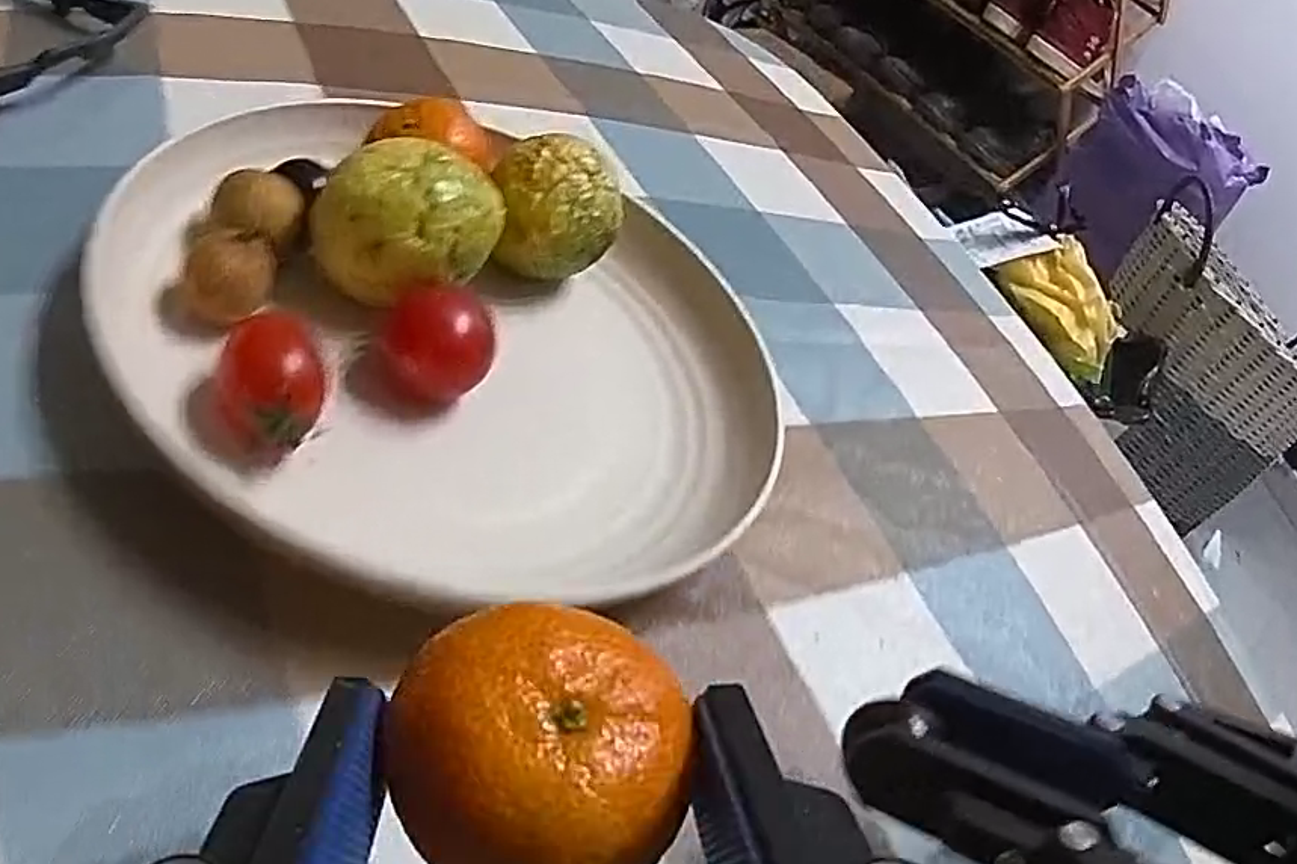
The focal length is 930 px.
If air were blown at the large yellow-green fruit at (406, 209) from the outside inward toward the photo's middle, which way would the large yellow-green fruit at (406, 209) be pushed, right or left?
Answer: right
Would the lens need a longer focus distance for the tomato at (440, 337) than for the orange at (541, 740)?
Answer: yes
